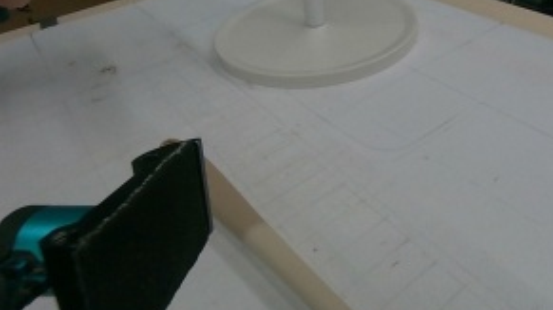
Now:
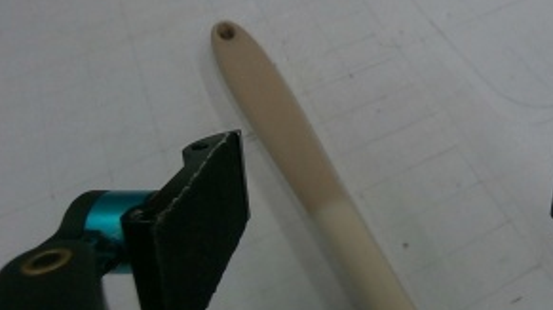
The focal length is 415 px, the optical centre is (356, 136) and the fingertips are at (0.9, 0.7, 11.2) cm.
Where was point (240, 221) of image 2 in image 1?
[200, 233]
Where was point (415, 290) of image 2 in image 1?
[325, 275]
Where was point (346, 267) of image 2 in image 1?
[273, 270]
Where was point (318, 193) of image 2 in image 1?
[245, 223]
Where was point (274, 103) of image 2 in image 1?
[210, 181]
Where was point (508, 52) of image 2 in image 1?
[372, 122]
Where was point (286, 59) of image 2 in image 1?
[217, 157]
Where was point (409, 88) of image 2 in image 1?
[307, 156]
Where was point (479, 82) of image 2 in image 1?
[354, 143]
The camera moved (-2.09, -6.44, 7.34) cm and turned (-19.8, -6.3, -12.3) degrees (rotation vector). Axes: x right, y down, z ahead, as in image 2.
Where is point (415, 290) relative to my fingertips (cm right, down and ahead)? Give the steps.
In image 1: (325, 275)
Lens distortion: small
Corrected for the turn = (325, 275) rotated by (19.8, 6.3, 12.3) degrees = (359, 123)
Shift in y = 123 - 290 = -167 px
Pixels from centre = 123 - 136 = -13 px
Depth = (focal length · move down - pixels from centre · move ahead) / shift = (415 · (-6.44) - (-13) · 7.34) / (-167) = (-2672.6 - (-95.42)) / (-167) = -2577.18 / (-167) = 15.4 cm
Right of the camera = (x - centre x) · depth / focal length = (415 - 356) · 15.4 / 415 = 2.2 cm
Down from the camera = (y - centre y) · depth / focal length = (290 - 136) · 15.4 / 415 = 5.7 cm
From the fingertips = (right, down, depth) - fingertips = (2.2, 5.7, 15.4) - (0.9, 0.7, 11.2) = (1.3, 5.0, 4.2) cm
Would the fingertips close on that exact spot? no
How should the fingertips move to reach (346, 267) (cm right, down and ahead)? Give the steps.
In image 1: (273, 270)
Lens distortion: small
Corrected for the turn = (273, 270) rotated by (19.8, 6.3, 12.3) degrees = (312, 108)
Shift in y = 108 - 267 = -159 px
Pixels from centre = 108 - 136 = -28 px
Depth = (focal length · move down - pixels from centre · move ahead) / shift = (415 · (-6.44) - (-28) · 7.34) / (-159) = (-2672.6 - (-205.52)) / (-159) = -2467.08 / (-159) = 15.5 cm
Right of the camera = (x - centre x) · depth / focal length = (346 - 356) · 15.5 / 415 = -0.4 cm
Down from the camera = (y - centre y) · depth / focal length = (267 - 136) · 15.5 / 415 = 4.9 cm
From the fingertips = (right, down, depth) - fingertips = (-0.4, 4.9, 15.5) - (0.9, 0.7, 11.2) = (-1.3, 4.2, 4.3) cm
Would the fingertips close on that exact spot? no
